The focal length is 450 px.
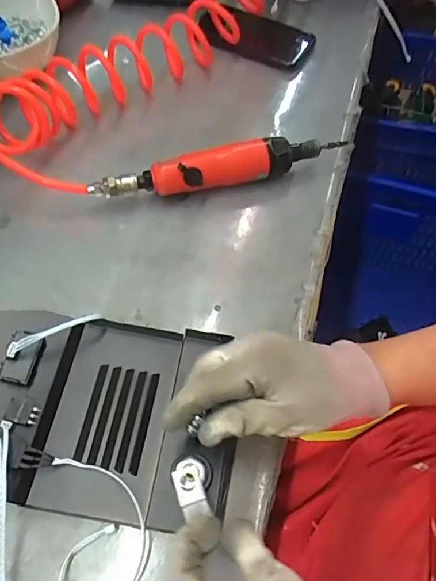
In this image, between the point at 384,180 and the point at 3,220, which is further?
the point at 384,180

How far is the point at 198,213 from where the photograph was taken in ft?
1.560

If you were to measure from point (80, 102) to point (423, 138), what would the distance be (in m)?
0.955

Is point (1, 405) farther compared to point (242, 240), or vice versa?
point (242, 240)

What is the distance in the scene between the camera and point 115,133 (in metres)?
0.572

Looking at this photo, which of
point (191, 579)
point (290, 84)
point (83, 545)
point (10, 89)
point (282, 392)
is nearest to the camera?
point (191, 579)

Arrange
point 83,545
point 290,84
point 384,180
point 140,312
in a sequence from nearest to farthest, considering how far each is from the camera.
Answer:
point 83,545, point 140,312, point 290,84, point 384,180

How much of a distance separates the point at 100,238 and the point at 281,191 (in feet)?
0.661

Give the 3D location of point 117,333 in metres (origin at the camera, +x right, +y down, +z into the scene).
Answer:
(-0.089, 0.038, 0.395)

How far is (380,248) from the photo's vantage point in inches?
47.02

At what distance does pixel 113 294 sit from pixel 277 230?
0.176 m

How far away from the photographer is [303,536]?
1.376 ft

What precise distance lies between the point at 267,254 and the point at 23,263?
243 mm

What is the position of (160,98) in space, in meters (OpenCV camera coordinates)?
(-0.072, -0.240, 0.569)

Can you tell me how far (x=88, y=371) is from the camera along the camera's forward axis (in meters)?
0.379

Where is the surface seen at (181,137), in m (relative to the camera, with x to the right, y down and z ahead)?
(-0.046, -0.192, 0.574)

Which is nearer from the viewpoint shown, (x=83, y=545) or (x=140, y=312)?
(x=83, y=545)

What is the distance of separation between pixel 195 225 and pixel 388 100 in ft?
3.289

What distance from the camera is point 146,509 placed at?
323 mm

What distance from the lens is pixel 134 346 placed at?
39.1 centimetres

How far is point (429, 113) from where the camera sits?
1228 millimetres

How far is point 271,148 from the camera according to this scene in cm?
47.0

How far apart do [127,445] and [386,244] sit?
100.7 cm
